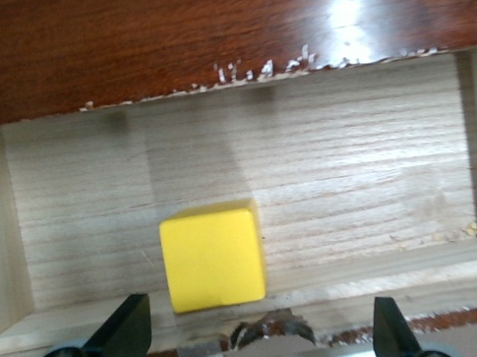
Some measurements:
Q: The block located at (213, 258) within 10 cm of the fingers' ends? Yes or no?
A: yes
